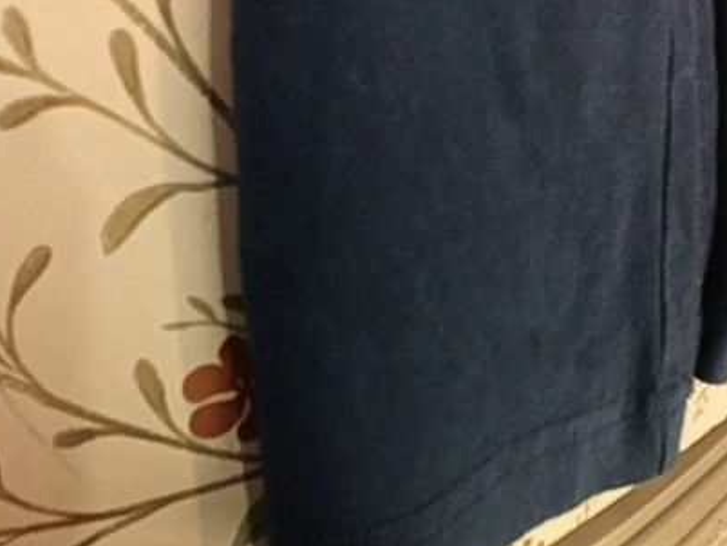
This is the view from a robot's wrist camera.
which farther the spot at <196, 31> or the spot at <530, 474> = spot at <530, 474>
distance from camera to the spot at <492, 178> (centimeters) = 9
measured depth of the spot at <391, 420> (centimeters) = 9
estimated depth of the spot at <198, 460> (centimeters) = 8
